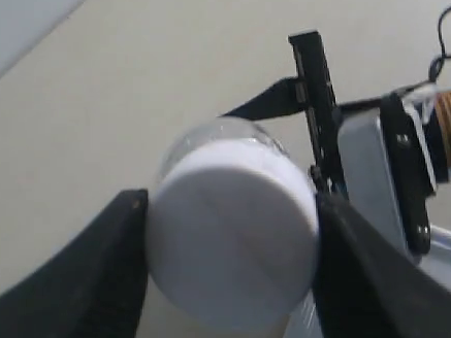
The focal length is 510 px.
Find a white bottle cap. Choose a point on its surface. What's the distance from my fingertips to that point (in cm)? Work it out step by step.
Where the fingertips would meet: at (236, 230), depth: about 12.0 cm
White bottle cap: at (233, 231), depth: about 10.1 cm
Forward = object depth - fingertip depth = 10.1 - 12.0 = -1.9 cm
Right of the fingertips: about -0.1 cm
Down from the fingertips: about -0.5 cm
Total distance = sqrt(forward^2 + right^2 + down^2) = sqrt((-1.9)^2 + (-0.1)^2 + (-0.5)^2) = 2.0 cm
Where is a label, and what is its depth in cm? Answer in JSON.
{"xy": [449, 107], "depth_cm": 28.6}
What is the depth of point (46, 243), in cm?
40.0
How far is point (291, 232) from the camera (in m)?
0.103
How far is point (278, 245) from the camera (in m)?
0.091
